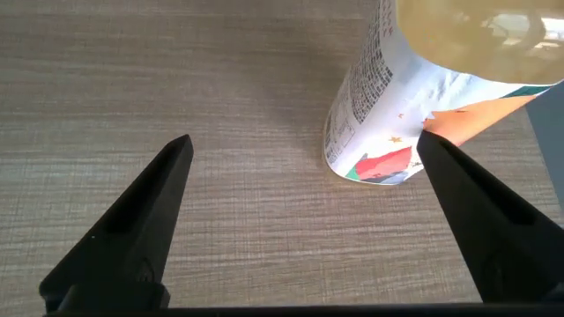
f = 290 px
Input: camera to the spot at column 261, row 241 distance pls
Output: 0.189 m
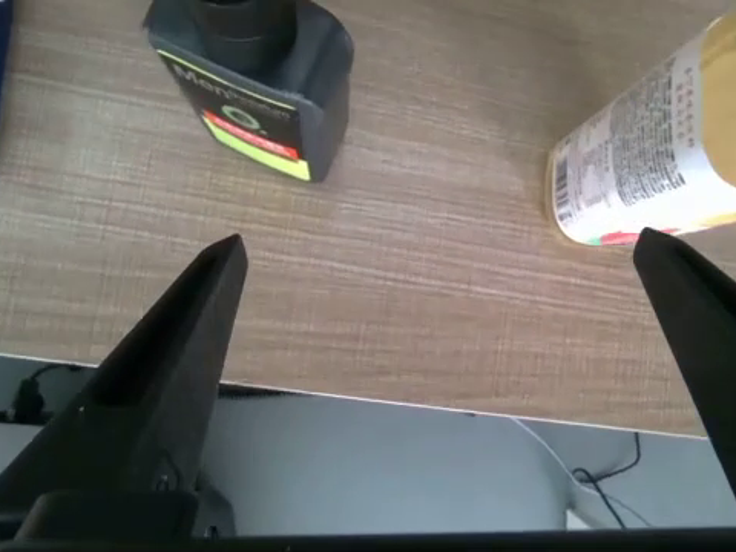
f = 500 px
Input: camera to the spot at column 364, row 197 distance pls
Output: 0.266 m
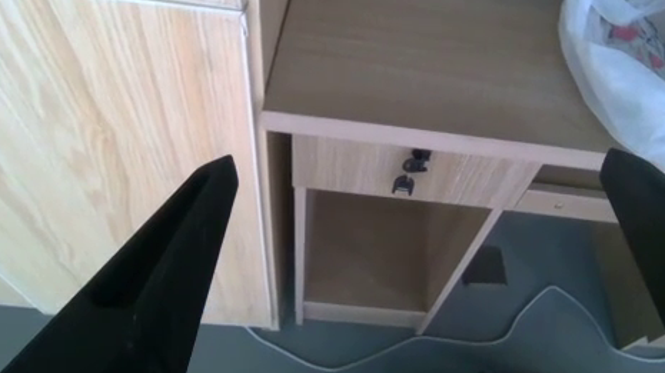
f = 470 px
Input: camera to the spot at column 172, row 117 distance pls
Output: 0.499 m
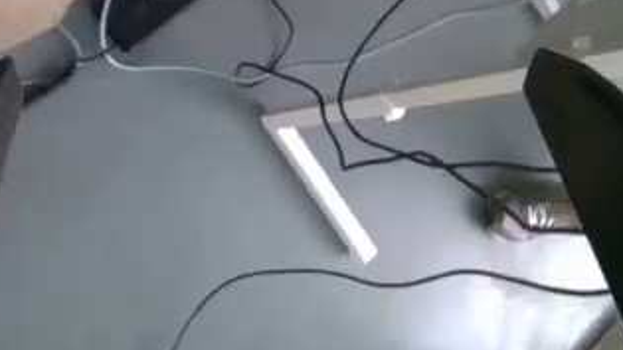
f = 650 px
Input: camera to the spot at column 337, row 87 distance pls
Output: 1.287 m
